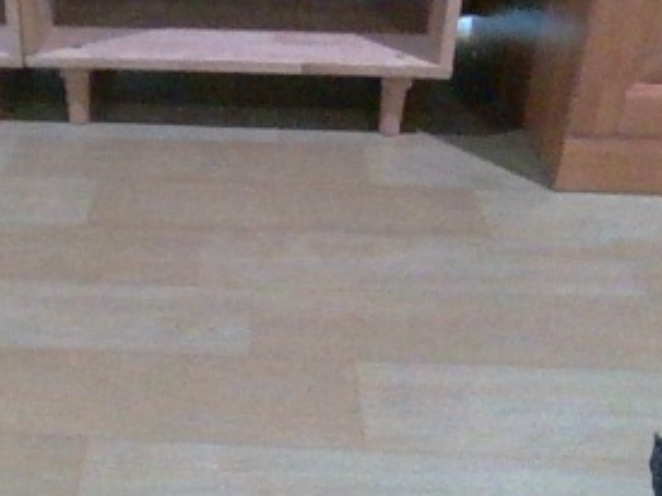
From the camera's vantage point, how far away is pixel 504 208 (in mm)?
1241

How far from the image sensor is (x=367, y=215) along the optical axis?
47.03 inches

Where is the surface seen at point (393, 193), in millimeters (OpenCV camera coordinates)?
(76, -69, 1250)

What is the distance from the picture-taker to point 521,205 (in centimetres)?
125.2

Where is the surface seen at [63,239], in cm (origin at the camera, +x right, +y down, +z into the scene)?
(-31.2, -1.0, 109.2)

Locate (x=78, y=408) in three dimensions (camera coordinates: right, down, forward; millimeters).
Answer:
(-233, 149, 866)

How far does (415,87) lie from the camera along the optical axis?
1.532 meters

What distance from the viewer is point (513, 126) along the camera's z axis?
143.9 cm

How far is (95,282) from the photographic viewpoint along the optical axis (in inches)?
40.38

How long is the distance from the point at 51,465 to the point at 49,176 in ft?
1.679

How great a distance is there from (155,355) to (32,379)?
12.3 centimetres

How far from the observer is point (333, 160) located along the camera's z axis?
1319 mm

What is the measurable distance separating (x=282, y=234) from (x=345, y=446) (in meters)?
0.341

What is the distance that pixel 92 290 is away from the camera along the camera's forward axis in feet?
3.324

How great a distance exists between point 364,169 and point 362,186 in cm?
4.8

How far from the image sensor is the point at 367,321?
1.017m

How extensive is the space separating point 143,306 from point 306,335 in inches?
6.86

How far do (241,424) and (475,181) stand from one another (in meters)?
0.555
